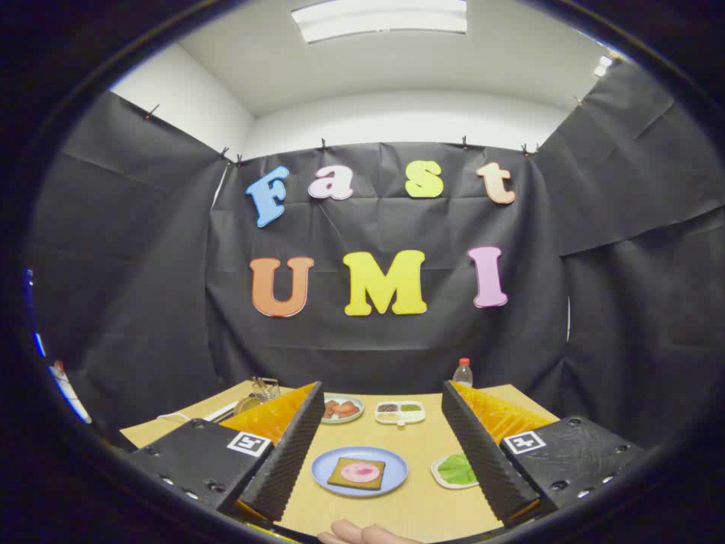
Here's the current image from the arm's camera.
Which sits in front relative to the camera, the surface at (531, 186) or the toaster at pixel (261, 393)?
toaster at pixel (261, 393)
Camera-wise, the red-capped bottle at pixel (462, 372) or the surface at (399, 370), which is closer?
red-capped bottle at pixel (462, 372)
Calculate the distance from the surface at (463, 211) to the red-capped bottle at pixel (462, 372). (in m) Number only.
0.820
What's the depth to the white divided dish at pixel (399, 412), in m? Number only.
0.652
How far is the surface at (501, 122) beyond the surface at (482, 190) as seen from the camera, in m? Number only.
0.337
